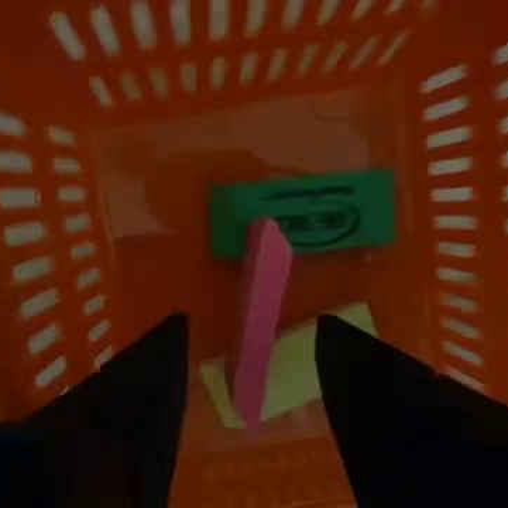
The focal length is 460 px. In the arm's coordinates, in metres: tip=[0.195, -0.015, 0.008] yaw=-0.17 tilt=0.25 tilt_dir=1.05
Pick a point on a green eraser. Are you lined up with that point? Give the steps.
Green eraser: at (302, 213)
Spot straight below the gripper: (246, 318)
Error right in the picture ≈ 0.013 m
Error up in the picture ≈ 0.029 m
Picture right, in the arm's axes = (cos(yaw), sin(yaw)) = (cos(-0.17), sin(-0.17)) = (0.986, -0.169)
Picture up, in the arm's axes = (-sin(yaw), cos(yaw)) = (0.169, 0.986)
Move = error right × picture right + error up × picture up = 0.013 × (0.986, -0.169) + 0.029 × (0.169, 0.986) = (0.018, 0.026) m
Goal = tip + move = (0.195, -0.015) + (0.018, 0.026) = (0.213, 0.011) m
Distance to move = √(0.018² + 0.026²) = 0.032 m
Lined up (within 0.02 m)? 0.032 ≥ 0.02, so no
